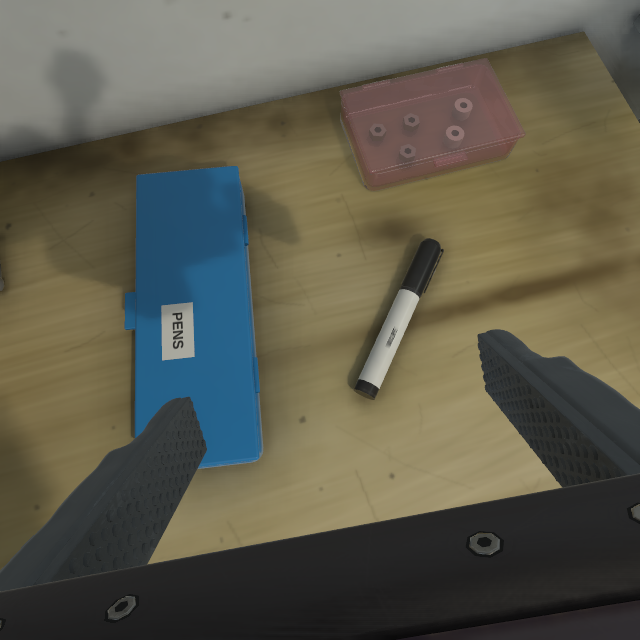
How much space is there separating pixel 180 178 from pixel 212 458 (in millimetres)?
213

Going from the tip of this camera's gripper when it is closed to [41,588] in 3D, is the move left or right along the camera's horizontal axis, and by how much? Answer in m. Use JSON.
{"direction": "left", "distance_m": 0.050}

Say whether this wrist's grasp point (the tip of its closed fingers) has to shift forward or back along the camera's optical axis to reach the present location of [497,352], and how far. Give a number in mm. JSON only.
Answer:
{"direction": "back", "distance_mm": 30}

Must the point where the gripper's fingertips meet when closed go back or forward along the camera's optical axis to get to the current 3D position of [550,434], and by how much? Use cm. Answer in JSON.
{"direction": "back", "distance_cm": 6.6}

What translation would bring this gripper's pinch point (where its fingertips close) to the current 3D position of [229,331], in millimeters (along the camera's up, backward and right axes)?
(20, -149, -70)

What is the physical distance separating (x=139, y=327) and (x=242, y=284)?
0.077m

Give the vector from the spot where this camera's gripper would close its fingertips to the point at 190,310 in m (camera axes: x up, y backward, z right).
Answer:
(0.035, -0.154, -0.098)

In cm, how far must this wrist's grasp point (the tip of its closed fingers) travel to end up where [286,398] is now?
17.6

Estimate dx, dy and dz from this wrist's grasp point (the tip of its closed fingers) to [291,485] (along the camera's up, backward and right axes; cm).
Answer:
(-8.8, -15.1, -2.6)

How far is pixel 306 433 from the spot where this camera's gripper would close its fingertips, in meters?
0.172

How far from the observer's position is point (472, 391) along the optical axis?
0.356m

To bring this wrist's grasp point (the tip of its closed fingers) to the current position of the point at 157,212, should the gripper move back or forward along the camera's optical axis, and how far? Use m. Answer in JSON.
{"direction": "forward", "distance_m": 0.178}

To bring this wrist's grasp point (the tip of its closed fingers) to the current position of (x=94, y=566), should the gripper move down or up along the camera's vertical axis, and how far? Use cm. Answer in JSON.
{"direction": "down", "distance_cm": 2.8}

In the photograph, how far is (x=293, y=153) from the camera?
0.422 metres

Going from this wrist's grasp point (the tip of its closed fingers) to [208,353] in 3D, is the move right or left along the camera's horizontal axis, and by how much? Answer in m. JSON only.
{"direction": "left", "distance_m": 0.083}

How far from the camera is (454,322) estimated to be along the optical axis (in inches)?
14.69

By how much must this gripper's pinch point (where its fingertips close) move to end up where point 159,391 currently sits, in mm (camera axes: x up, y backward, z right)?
(-19, -136, -114)

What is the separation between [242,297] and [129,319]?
81mm

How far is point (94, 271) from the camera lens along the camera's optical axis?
15.14 inches

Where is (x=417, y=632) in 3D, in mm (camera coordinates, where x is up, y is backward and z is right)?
(-35, -53, 11)
